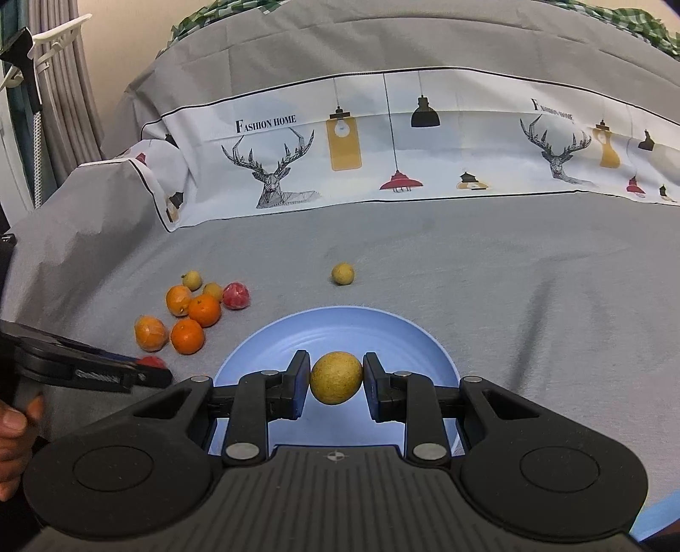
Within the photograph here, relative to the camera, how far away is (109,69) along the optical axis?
2.204 feet

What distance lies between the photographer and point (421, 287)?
351 millimetres

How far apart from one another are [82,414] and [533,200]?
0.737 m

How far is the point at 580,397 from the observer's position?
201 millimetres

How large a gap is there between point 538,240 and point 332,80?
1.554 ft

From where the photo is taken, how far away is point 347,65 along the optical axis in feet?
1.700

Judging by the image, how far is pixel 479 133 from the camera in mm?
538

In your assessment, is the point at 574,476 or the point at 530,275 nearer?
the point at 574,476

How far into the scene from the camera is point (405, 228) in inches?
17.81

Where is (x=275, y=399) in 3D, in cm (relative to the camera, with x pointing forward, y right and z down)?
(9.5, -1.9, 3.6)

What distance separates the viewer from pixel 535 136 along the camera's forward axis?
513 mm

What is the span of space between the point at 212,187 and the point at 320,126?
10.28 inches

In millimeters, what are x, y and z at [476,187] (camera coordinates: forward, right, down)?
(530, 260, -179)

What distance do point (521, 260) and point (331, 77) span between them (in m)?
0.482

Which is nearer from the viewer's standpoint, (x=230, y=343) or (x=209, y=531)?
(x=209, y=531)

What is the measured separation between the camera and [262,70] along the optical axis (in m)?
0.540

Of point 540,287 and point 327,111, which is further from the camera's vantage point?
point 327,111

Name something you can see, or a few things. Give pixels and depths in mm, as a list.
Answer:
- grey cloth [509, 276]: 341 mm
- blue plate [383, 330]: 287 mm
- yellow-brown fruit [336, 378]: 129 mm
